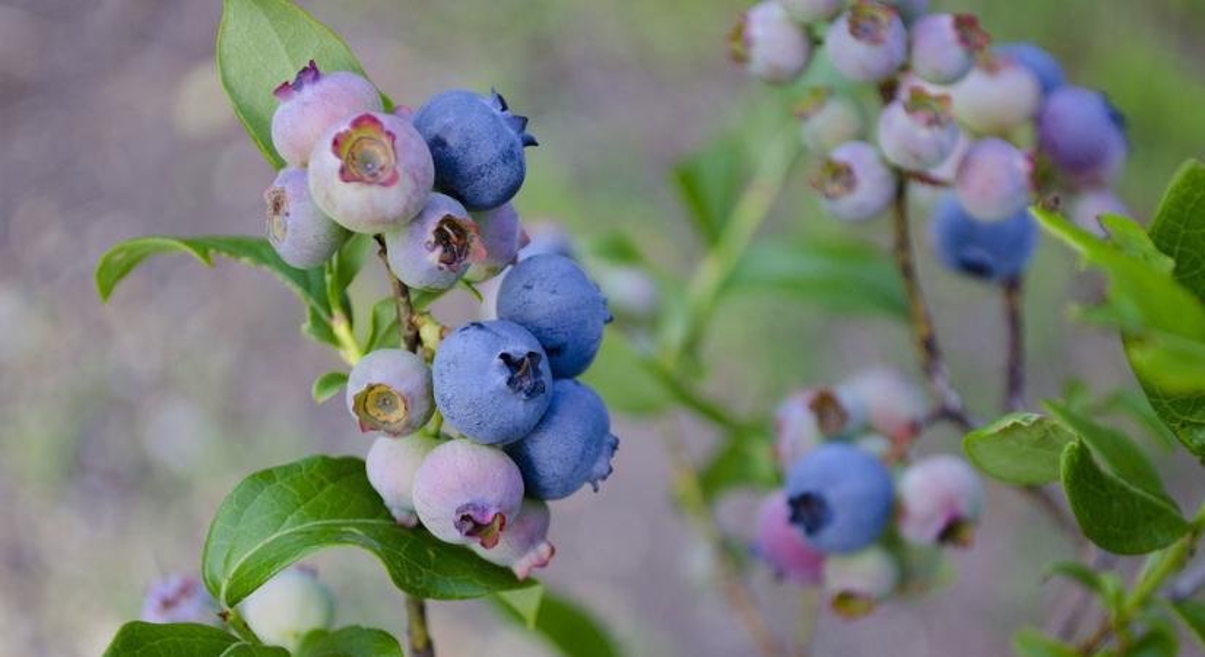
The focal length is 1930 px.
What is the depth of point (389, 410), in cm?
18.6
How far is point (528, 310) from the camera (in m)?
0.190
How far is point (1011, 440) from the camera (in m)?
0.194
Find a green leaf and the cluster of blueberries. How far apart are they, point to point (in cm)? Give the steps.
Green leaf: at (322, 523), depth ≈ 19.4 cm
Cluster of blueberries: at (859, 492), depth ≈ 24.2 cm
Difference in the image plane ≈ 6.0 cm
Depth difference = 24.2 − 19.4 = 4.8 cm
Total distance = √(difference in the image plane² + depth difference²) = √(6.0² + 4.8²) = 7.7 cm
